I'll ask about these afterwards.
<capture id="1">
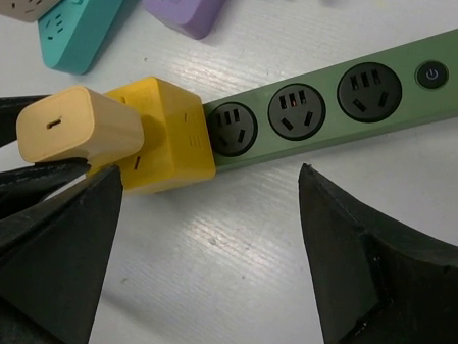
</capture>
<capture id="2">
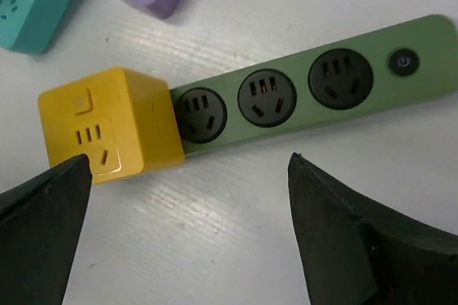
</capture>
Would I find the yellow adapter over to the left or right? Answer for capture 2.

Left.

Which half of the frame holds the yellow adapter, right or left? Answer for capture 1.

Left.

